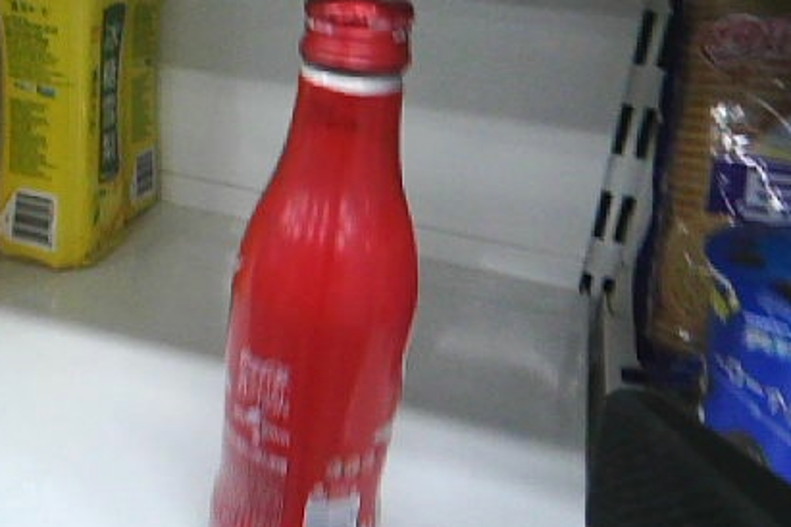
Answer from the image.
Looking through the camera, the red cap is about 23.2 centimetres away.
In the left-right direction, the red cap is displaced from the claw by 2.0 centimetres right.
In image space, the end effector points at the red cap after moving up.
